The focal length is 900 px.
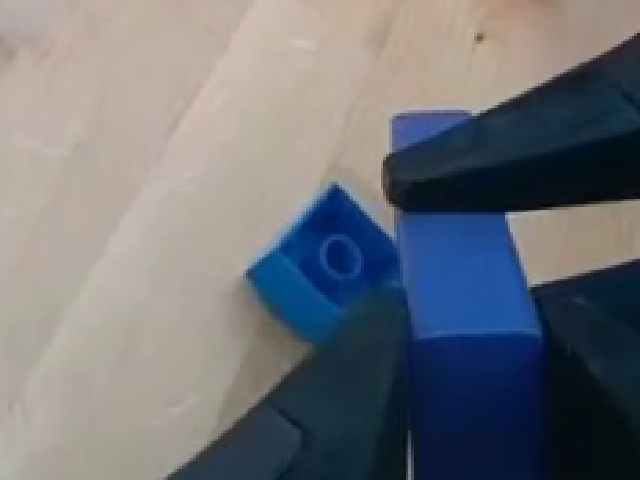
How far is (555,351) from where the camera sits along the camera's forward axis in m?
0.090

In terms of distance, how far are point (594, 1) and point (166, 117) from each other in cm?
22.7

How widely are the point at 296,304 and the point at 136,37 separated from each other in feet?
0.307

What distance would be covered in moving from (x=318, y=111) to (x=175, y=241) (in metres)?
0.071

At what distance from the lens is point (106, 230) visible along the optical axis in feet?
0.789

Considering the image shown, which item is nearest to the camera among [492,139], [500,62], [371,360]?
[371,360]

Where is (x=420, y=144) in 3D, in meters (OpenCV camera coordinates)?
(0.014, -0.013, 0.124)

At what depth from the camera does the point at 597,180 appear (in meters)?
0.116

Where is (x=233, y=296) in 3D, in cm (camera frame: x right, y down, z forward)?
(-2.4, 1.5, 25.2)

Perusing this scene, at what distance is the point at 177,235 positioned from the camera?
9.87 inches

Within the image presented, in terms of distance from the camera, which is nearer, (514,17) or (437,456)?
(437,456)

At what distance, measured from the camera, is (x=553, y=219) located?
0.328 m

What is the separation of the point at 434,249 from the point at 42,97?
16.5 cm

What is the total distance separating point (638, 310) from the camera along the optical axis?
0.141 meters

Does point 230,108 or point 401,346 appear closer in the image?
point 401,346

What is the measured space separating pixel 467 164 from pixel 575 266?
222mm

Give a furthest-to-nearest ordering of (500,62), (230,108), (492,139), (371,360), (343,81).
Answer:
1. (500,62)
2. (343,81)
3. (230,108)
4. (492,139)
5. (371,360)

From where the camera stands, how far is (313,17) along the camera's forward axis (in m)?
0.305

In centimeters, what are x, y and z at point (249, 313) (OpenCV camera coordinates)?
(-1.9, 2.0, 25.3)

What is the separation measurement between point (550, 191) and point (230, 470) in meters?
0.067

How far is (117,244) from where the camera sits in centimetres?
24.1

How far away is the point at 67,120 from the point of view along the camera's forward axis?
24.6 centimetres

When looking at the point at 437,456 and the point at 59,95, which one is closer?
the point at 437,456
